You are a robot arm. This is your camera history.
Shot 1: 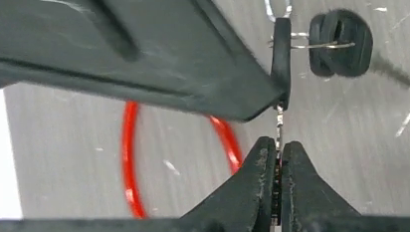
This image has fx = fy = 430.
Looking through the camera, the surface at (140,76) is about 110 mm away.
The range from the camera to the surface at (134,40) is 108 mm.
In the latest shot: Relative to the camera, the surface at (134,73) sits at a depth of 110 mm.
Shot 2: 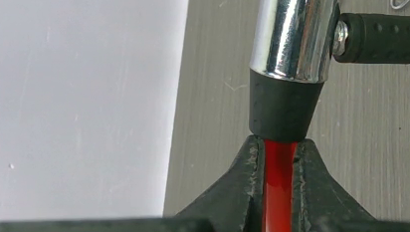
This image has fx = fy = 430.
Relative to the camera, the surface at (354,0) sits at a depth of 490 mm.
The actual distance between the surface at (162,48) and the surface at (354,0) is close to 399 mm.
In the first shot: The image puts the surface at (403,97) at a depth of 304 mm.
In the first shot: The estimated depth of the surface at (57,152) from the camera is 616 mm.
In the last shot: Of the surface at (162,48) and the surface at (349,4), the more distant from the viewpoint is the surface at (162,48).
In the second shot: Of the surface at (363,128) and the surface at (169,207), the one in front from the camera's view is the surface at (363,128).
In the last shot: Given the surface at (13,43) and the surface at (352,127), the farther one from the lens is the surface at (13,43).
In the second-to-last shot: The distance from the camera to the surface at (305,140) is 363 mm.
